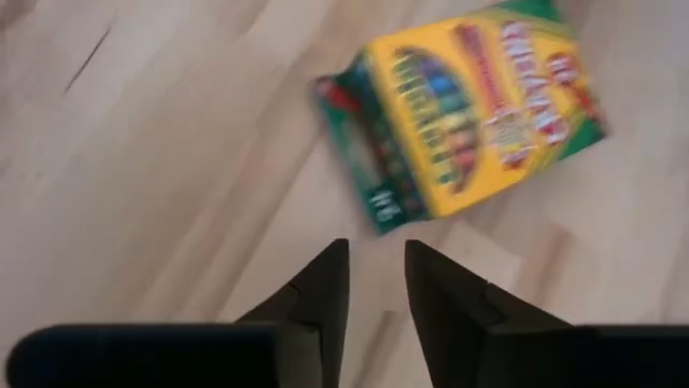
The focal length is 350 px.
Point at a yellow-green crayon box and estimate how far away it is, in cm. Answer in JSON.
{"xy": [463, 113], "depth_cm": 14.0}
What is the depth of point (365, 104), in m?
0.148
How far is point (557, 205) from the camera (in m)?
0.183
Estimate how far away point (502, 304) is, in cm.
6.5
